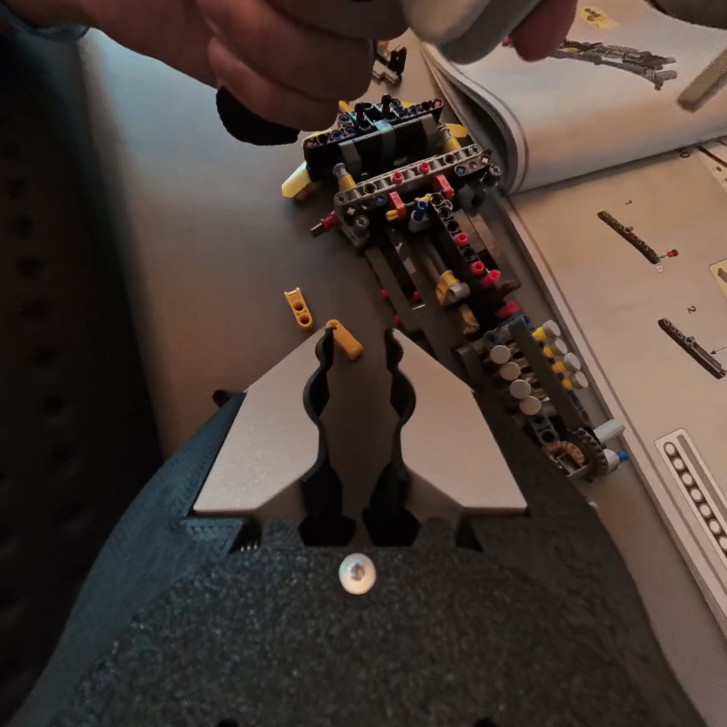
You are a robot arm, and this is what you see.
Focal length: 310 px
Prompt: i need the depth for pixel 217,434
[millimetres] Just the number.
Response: 80

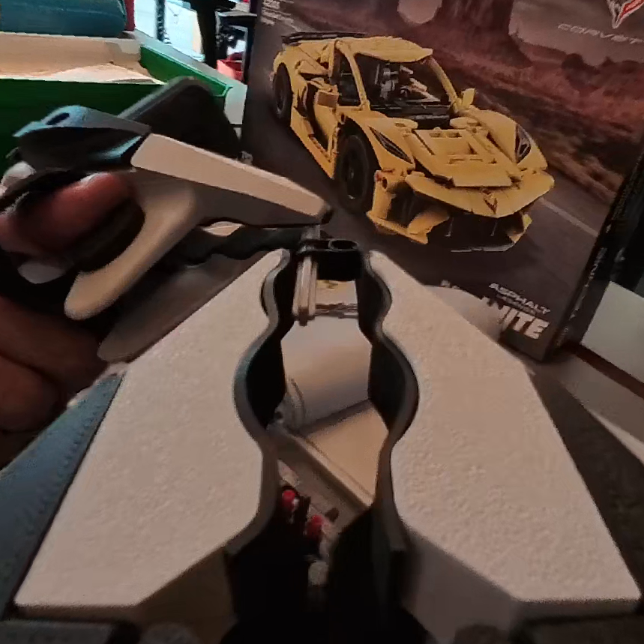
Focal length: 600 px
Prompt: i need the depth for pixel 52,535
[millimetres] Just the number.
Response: 71

